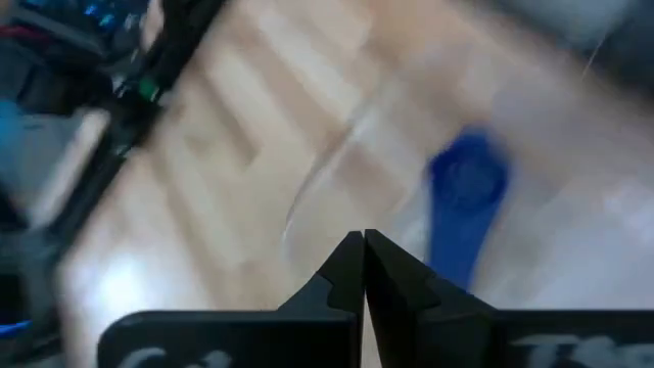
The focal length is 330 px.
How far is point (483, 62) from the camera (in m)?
0.27
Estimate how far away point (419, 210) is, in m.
0.28
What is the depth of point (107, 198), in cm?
59.7
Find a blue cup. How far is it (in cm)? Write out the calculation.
Position in the image: (465, 194)
Endpoints: (432, 195), (492, 218)
Span in pixels = sqrt((492 - 432)^2 + (218 - 195)^2) = 64 px
Physical span ≈ 4.8 cm
Distance = focal length * physical span / span in pixels = 330 * 4.8 / 64 = 24.8 cm
